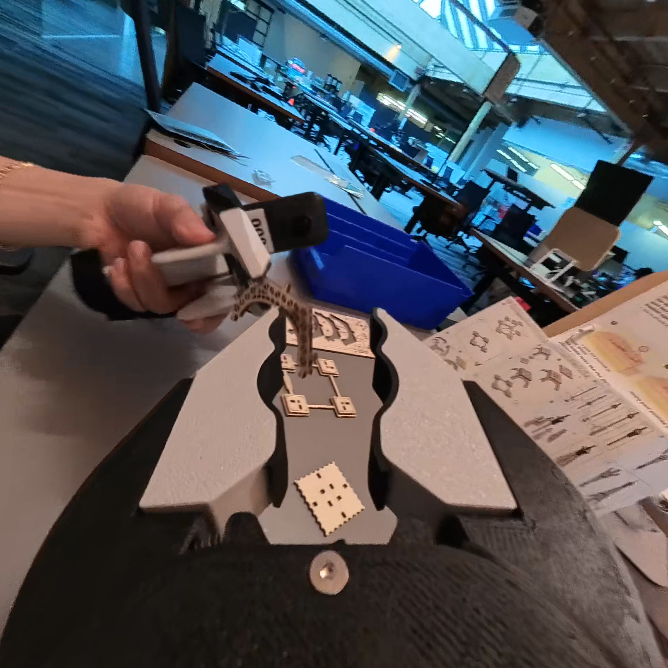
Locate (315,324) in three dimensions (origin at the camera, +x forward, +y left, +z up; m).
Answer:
(0.465, 0.028, 0.012)

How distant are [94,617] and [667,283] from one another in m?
0.640

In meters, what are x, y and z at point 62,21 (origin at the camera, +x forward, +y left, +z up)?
(3.916, 3.190, 3.652)

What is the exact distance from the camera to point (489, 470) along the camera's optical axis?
6.9 cm

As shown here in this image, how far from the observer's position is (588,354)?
0.456 m

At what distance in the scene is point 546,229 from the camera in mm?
5048

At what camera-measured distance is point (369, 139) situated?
447.4cm

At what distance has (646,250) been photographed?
15.259ft

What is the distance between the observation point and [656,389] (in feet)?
1.286

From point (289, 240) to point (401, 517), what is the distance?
0.267 metres

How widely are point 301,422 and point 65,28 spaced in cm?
602.0

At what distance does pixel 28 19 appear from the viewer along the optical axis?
3666 mm

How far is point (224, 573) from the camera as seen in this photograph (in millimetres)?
48

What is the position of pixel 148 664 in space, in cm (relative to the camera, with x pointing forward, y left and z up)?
(4.0, 2.3, -4.1)

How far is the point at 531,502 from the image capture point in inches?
2.49

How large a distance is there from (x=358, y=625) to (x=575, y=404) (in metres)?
0.463

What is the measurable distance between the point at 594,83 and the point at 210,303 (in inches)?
272.63

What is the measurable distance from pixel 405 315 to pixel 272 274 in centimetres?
24.6
